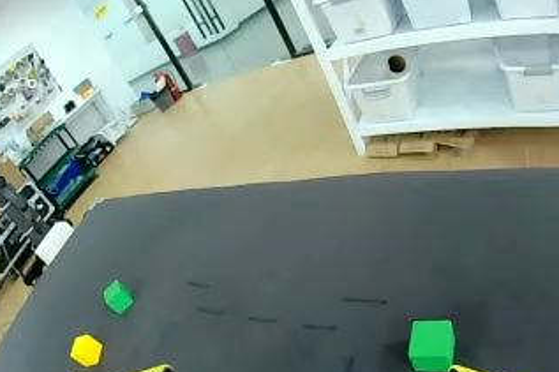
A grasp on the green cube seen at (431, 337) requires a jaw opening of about 3.2 cm.
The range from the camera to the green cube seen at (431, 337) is 25.7 cm.
